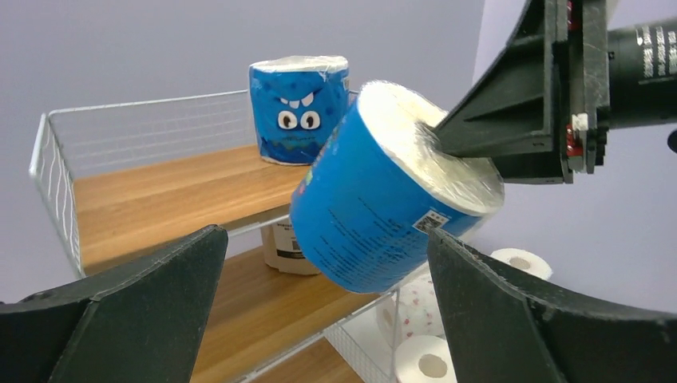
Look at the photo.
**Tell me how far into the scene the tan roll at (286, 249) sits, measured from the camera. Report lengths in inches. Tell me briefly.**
Looks like 17.5 in.

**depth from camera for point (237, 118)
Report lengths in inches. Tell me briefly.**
About 17.4 in.

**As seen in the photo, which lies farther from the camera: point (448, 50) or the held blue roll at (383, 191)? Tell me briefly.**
Farther: point (448, 50)

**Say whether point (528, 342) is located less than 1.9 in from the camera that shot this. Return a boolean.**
False

